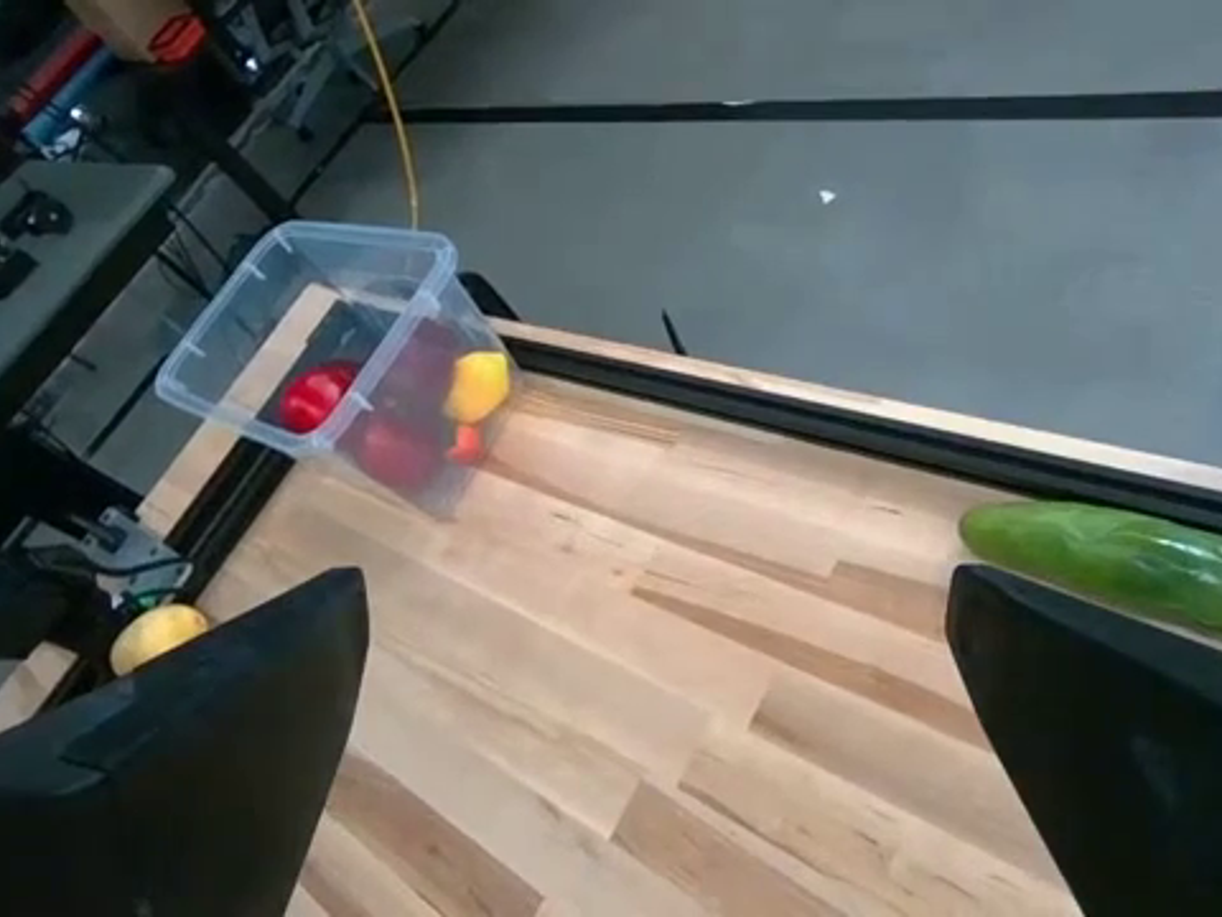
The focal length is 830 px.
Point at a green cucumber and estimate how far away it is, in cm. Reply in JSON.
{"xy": [1177, 574], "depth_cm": 37.5}
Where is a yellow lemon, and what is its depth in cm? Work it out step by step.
Position in the image: (482, 385)
Opposite edges: (478, 352), (478, 421)
Span in pixels = 421 - 352 = 69 px
Real span ≈ 5.4 cm
Distance from the camera = focal length · real span / span in pixels = 830 · 5.4 / 69 = 65.0 cm
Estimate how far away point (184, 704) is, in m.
0.068
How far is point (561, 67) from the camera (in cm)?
276.9
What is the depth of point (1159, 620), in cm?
39.7
